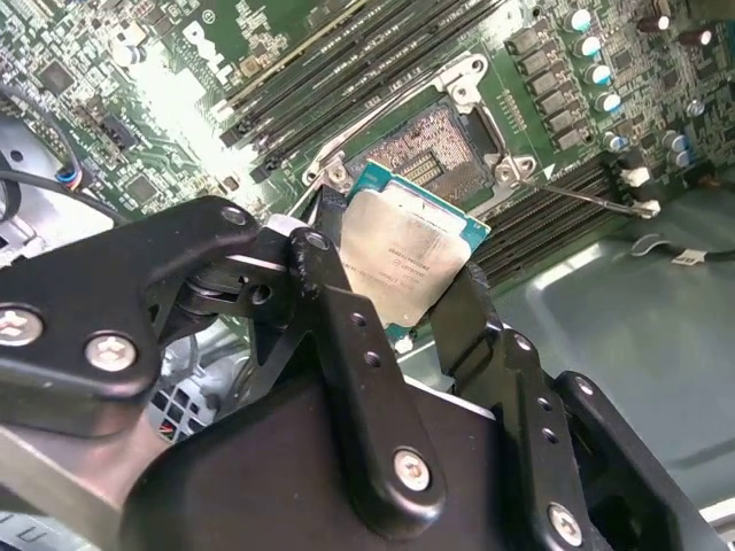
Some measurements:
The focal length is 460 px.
the depth at the cpu at (402, 246)? [millimeters] 143 mm
What distance separates the spot at pixel (544, 227) from the camera? [millimeters] 248 mm
Work out how far the open socket at (442, 144) is from the camera's viewpoint. [millimeters] 223 mm
Camera-to-green motherboard at (173, 56) range? [millimeters] 202 mm
Tell me the distance from the viewpoint to the spot at pixel (658, 285). [millimeters] 216 mm
